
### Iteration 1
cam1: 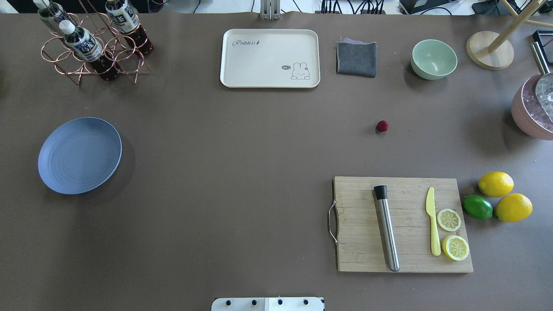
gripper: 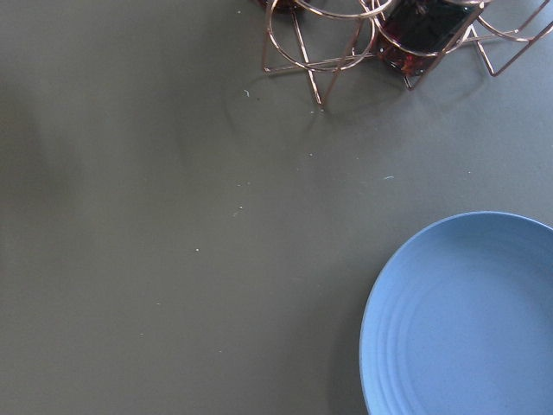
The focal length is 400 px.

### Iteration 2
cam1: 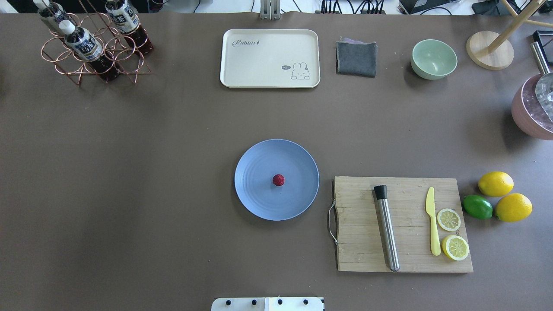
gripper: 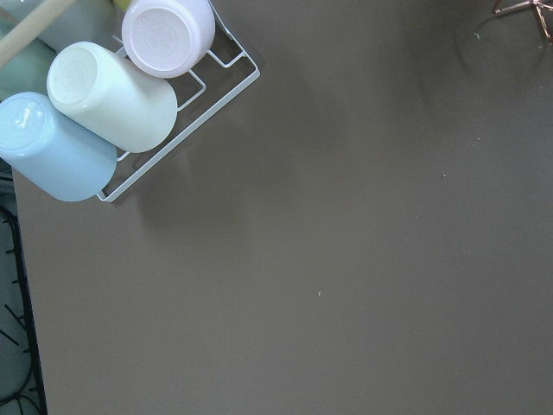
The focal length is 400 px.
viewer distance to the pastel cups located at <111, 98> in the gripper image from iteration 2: 30.2 centimeters
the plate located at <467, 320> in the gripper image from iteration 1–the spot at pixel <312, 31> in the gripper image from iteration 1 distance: 29.2 centimeters
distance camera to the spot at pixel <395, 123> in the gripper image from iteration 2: 41.2 centimeters
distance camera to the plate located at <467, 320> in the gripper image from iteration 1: 32.8 centimeters
